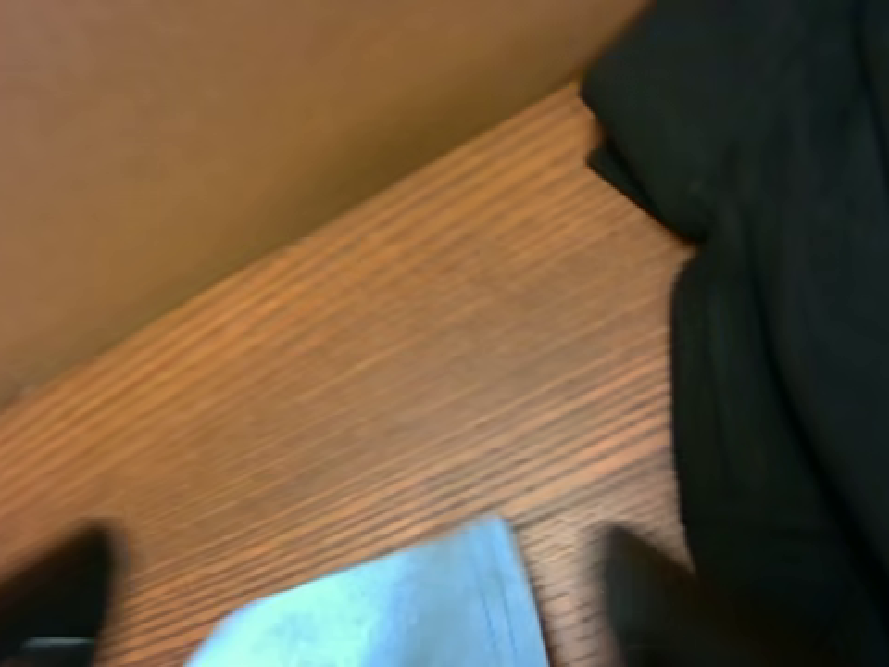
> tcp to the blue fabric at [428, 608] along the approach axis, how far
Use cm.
approximately 8.1 centimeters
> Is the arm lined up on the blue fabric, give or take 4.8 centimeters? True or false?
false
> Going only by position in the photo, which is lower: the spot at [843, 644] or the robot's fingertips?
the spot at [843, 644]
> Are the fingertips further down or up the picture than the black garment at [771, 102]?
down
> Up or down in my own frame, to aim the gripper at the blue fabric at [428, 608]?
down
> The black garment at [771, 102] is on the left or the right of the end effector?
right
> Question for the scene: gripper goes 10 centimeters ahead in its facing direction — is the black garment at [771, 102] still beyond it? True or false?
true
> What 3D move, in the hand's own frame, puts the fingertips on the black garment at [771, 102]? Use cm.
right: 15.5 centimeters / up: 5.6 centimeters / forward: 16.9 centimeters
